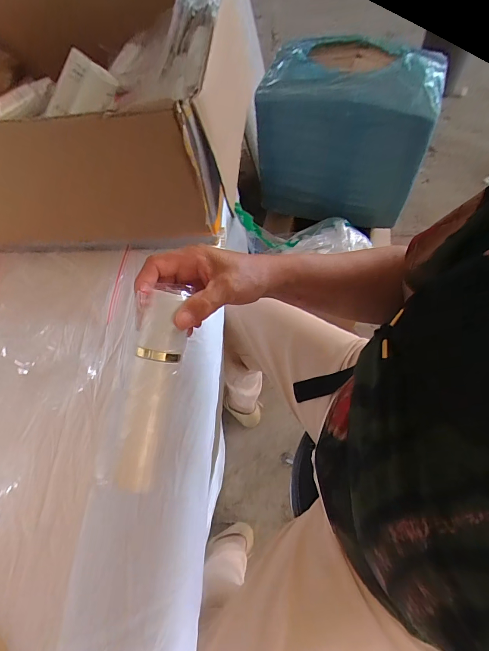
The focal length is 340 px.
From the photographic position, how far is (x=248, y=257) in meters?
0.323

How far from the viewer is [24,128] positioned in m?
0.356

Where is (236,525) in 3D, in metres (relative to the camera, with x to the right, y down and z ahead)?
(-0.019, 0.512, 0.875)

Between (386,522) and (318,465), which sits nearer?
(386,522)

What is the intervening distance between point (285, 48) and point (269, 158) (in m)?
0.259

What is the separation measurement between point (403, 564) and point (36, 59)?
1.333 meters

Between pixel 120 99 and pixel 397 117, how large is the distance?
645 millimetres

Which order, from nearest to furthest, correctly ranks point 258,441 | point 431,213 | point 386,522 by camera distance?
point 386,522 < point 258,441 < point 431,213

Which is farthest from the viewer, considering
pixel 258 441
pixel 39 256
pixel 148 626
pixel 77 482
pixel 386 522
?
pixel 258 441

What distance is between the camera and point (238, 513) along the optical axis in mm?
904

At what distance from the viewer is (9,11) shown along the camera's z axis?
32.74 inches

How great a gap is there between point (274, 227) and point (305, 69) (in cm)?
41.3

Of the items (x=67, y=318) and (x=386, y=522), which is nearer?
(x=386, y=522)

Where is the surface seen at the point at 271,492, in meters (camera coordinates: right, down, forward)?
(0.074, 0.451, 0.926)

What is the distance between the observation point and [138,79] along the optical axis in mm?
508

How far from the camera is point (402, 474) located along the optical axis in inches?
10.24

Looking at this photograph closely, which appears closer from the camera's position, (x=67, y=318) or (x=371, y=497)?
(x=371, y=497)

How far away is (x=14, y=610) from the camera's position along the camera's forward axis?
32.6 centimetres

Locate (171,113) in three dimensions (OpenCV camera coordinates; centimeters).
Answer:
(-7.3, -21.1, 34.1)

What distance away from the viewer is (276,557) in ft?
1.536

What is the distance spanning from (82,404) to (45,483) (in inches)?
3.51

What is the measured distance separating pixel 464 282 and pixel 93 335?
0.438 meters

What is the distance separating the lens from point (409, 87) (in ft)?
2.604
